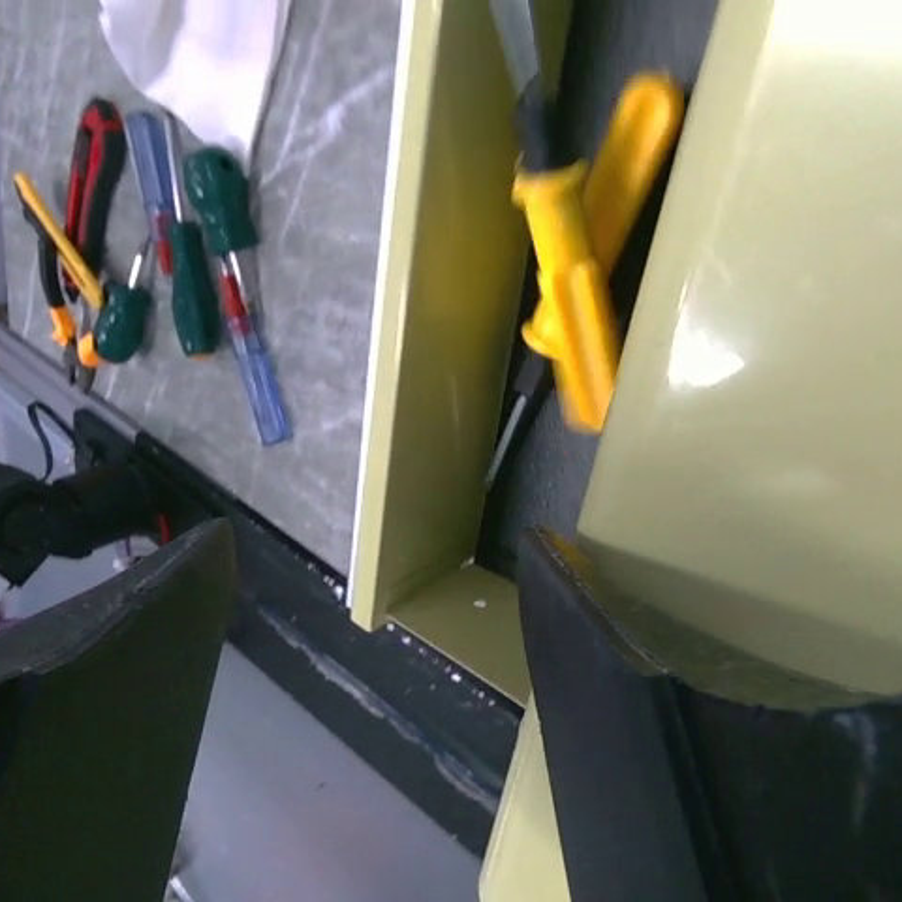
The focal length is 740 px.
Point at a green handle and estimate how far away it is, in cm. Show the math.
Position in the image: (215, 179)
Opposite edges: (202, 151), (241, 249)
Size in pixels = √((241 - 202)² + (249 - 151)²) = 105 px
Physical size ≈ 5.7 cm
Depth = focal length · physical size / size in pixels = 740 · 5.7 / 105 = 40.2 cm
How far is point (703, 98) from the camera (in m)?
0.107
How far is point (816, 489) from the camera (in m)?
0.106
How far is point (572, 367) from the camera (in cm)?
20.9
